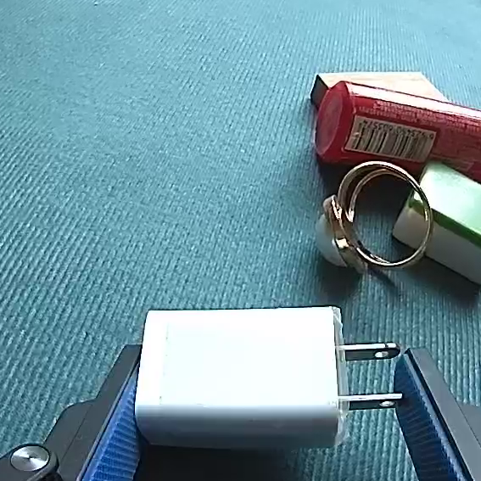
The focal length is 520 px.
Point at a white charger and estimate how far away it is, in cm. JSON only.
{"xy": [221, 377], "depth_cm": 10.3}
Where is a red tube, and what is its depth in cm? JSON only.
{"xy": [363, 125], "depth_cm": 17.4}
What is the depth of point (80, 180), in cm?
16.5
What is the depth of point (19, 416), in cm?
11.0
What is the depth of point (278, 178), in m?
0.187
